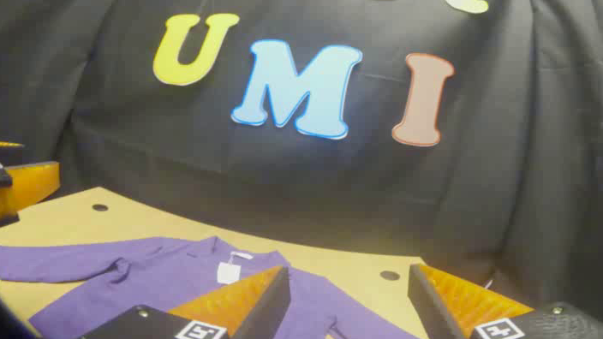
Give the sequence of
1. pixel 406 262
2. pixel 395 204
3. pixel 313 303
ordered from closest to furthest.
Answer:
pixel 313 303 → pixel 406 262 → pixel 395 204

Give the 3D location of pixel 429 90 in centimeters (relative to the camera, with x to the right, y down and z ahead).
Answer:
(36.5, -25.8, 69.9)

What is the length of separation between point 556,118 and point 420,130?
0.42 m

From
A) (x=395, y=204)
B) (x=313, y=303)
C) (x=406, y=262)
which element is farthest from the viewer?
(x=395, y=204)

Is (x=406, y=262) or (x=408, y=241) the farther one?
(x=408, y=241)

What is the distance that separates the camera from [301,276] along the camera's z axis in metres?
0.54

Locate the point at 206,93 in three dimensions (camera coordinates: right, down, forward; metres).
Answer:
(-0.298, -0.252, 0.779)

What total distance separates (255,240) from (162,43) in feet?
2.59

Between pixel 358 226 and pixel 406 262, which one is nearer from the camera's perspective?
pixel 406 262

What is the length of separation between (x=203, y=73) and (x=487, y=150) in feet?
2.96

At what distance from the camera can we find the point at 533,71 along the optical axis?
573 millimetres

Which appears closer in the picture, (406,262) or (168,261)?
(168,261)

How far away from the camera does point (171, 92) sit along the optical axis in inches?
31.16

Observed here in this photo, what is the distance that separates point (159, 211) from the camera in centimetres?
75.3

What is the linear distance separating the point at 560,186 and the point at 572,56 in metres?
0.45

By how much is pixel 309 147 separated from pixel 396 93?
0.990 feet

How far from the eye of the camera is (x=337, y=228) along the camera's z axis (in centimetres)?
79.0

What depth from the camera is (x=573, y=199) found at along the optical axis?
17.07 inches

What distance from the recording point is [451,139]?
0.72 metres

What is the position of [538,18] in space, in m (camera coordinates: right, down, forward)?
(0.763, -0.562, 0.514)

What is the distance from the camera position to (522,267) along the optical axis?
547 mm

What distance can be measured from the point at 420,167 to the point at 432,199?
121mm

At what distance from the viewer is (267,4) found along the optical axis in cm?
72.3
